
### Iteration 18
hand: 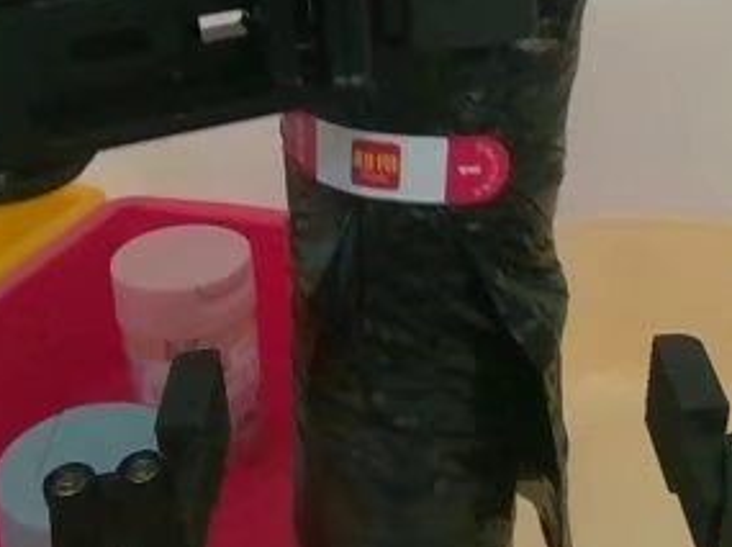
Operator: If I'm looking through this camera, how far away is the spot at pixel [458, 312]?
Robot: 15.0 centimetres

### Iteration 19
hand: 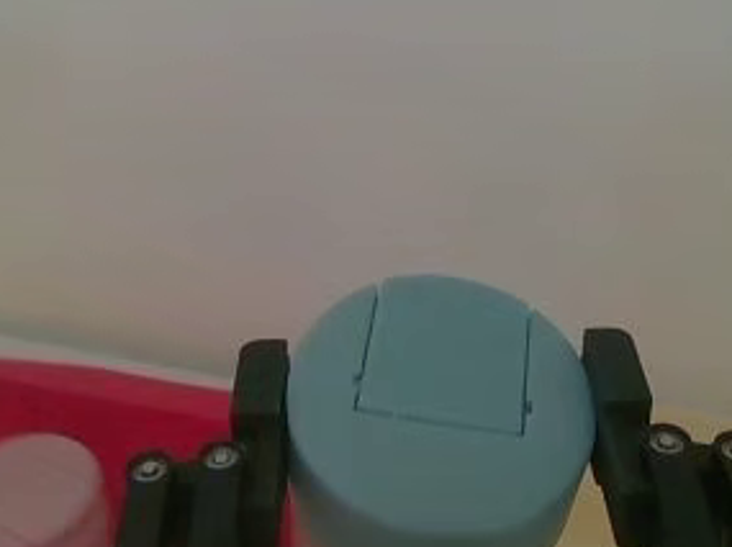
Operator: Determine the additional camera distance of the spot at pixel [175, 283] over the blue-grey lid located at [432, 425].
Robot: 32.9 centimetres
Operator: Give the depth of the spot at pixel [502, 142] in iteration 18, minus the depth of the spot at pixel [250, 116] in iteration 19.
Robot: -28.3 centimetres
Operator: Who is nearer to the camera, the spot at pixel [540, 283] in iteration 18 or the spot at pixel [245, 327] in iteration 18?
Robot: the spot at pixel [540, 283] in iteration 18
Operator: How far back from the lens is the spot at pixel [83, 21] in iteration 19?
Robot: 41.0 centimetres
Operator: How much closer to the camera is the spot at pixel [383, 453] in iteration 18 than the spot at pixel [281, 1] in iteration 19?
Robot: 22.0 centimetres
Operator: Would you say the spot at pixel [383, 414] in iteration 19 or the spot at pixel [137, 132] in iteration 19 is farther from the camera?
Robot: the spot at pixel [137, 132] in iteration 19
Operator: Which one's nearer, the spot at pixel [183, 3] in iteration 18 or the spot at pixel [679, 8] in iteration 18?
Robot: the spot at pixel [183, 3] in iteration 18
